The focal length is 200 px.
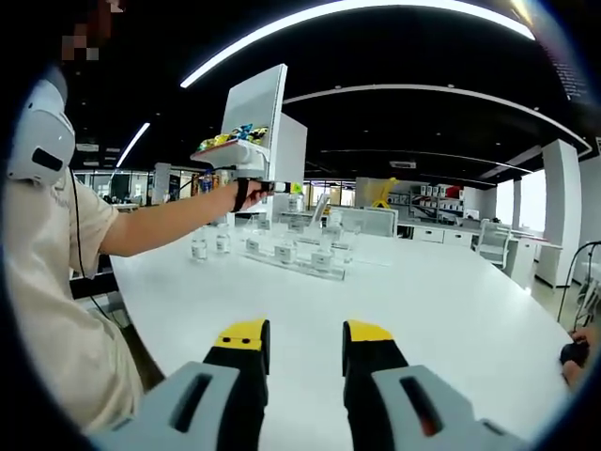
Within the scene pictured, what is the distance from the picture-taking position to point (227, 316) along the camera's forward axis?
0.871 feet

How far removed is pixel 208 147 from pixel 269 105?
0.590 meters

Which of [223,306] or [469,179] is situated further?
[469,179]

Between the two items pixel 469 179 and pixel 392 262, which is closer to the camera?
pixel 392 262

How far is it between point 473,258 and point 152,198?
24.547ft

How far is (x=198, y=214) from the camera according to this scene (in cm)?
37.5

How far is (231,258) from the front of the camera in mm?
549

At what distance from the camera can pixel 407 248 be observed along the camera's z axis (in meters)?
0.857

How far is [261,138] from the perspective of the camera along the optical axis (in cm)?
132.5

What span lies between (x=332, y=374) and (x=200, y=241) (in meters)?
0.478

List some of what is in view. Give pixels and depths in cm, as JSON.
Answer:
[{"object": "table", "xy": [451, 318], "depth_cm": 25.6}, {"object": "reagent rack", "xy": [291, 256], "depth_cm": 51.1}]

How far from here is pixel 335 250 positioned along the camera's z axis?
484mm

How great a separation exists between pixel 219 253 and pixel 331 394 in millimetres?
535

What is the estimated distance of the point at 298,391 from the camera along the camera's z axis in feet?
0.470

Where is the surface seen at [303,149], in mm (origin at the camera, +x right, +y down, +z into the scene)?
(-97, -1541, 3830)

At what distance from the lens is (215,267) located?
1.529 feet

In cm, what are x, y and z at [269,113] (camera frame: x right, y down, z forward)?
(-29.0, -84.7, 130.5)

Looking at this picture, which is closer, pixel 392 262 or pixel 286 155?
pixel 392 262
